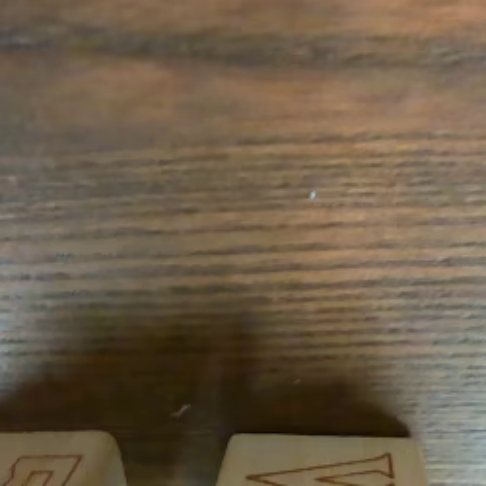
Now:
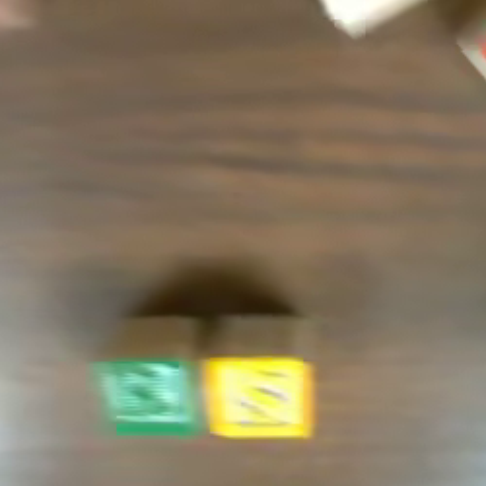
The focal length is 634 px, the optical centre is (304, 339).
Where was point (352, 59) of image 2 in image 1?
out of view
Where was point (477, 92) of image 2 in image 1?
out of view
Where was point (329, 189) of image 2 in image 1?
[420, 115]
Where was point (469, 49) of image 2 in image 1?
out of view
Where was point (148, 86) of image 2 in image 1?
out of view
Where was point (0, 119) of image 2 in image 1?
out of view
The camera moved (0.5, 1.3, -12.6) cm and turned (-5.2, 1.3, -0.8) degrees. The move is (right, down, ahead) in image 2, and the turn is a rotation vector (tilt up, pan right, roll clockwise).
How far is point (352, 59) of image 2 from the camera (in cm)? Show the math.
Match in image 1: out of view, so can't triangulate
Depth by eye ~ 18.7 cm
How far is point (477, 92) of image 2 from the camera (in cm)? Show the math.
Match in image 1: out of view, so can't triangulate
Depth by eye ~ 19.0 cm
